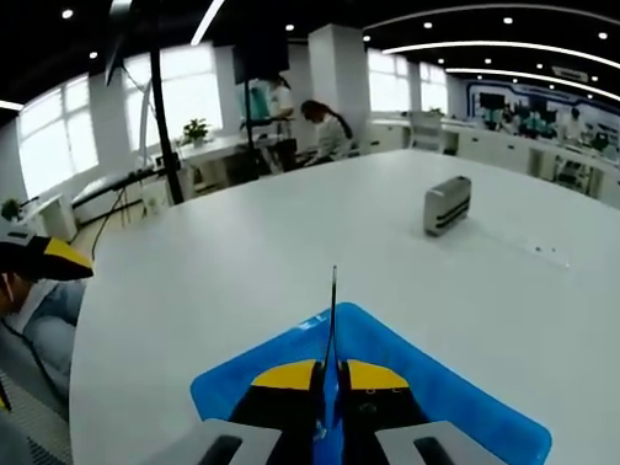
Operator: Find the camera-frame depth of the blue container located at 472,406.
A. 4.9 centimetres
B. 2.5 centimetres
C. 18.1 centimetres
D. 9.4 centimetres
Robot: D.
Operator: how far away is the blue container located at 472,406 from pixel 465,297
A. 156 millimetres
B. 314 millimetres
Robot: A.
